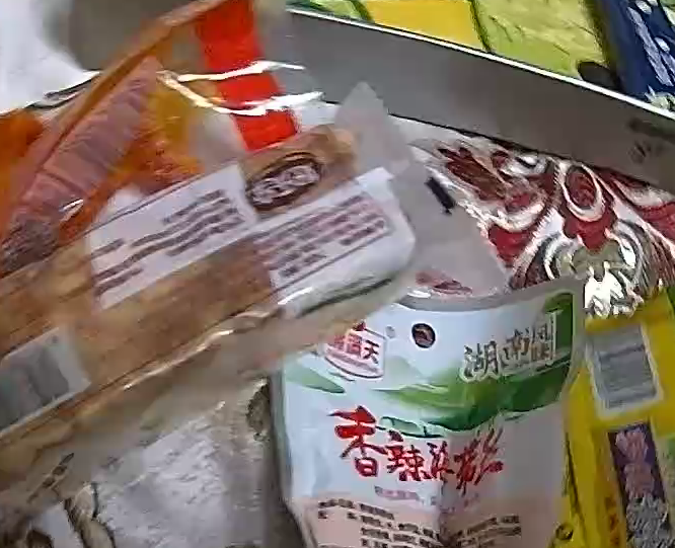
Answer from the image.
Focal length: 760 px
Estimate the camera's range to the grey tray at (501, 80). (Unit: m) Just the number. 0.216
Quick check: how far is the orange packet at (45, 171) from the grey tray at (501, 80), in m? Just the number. 0.131
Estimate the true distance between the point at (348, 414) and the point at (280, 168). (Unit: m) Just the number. 0.058
